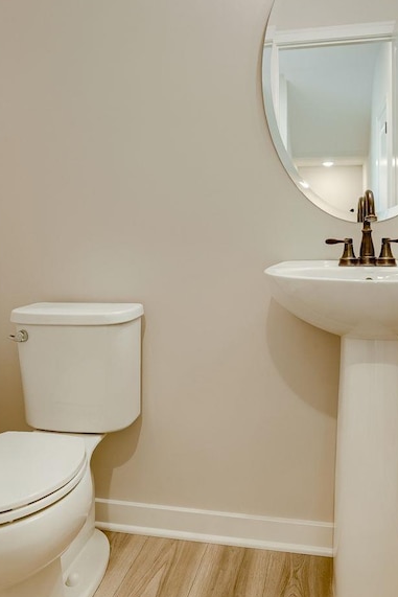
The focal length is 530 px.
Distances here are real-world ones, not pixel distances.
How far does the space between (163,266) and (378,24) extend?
0.96m

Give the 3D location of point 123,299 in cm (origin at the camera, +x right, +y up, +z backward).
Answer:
(-24, 0, -173)

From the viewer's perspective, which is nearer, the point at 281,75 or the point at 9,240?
the point at 281,75

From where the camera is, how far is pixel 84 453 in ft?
4.43

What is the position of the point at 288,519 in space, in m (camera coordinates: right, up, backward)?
(0.27, -0.65, -1.67)

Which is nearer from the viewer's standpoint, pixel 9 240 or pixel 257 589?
pixel 257 589

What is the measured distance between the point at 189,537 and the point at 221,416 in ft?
1.28

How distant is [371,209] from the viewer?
148 cm

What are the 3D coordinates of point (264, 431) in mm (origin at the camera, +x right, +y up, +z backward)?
(203, -397, -1662)

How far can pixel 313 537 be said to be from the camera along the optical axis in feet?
5.40

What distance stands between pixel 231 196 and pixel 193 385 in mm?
601

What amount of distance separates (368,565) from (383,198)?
95 cm

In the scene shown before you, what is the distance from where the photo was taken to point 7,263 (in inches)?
72.6

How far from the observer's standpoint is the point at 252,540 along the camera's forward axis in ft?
5.58

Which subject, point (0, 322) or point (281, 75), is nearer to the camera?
point (281, 75)

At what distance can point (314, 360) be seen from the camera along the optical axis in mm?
1597

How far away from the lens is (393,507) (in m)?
1.31

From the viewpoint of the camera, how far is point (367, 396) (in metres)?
1.31

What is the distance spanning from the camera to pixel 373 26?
57.0 inches

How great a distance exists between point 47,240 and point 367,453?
46.2 inches

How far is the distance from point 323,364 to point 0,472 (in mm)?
895
